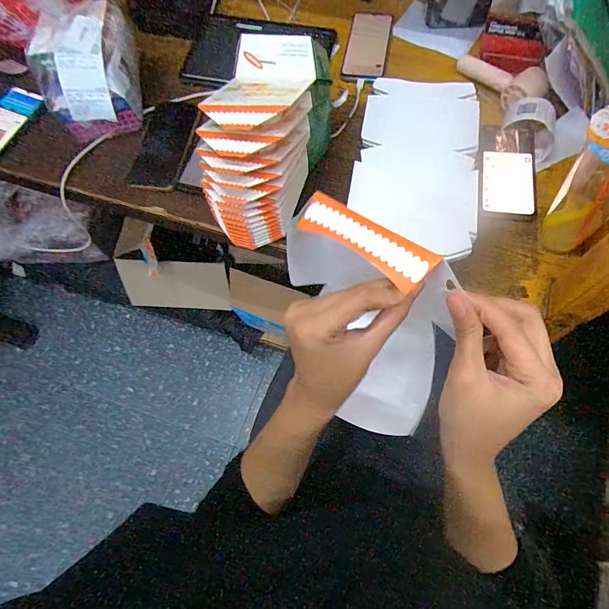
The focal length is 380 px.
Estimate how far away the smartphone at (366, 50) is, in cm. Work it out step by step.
Edges: (369, 13), (356, 79)
Physical size parallel to the image plane ≈ 11.9 cm
Size in the image = sqrt((369 - 356)^2 + (79 - 13)^2) = 67 px
Distance = focal length * physical size / size in the image = 380 * 11.9 / 67 = 67.5 cm
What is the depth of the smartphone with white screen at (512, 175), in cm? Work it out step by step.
Edges: (514, 123), (514, 217)
Physical size parallel to the image plane ≈ 13.9 cm
Size in the image = 217 - 123 = 94 px
Distance = focal length * physical size / size in the image = 380 * 13.9 / 94 = 56.2 cm
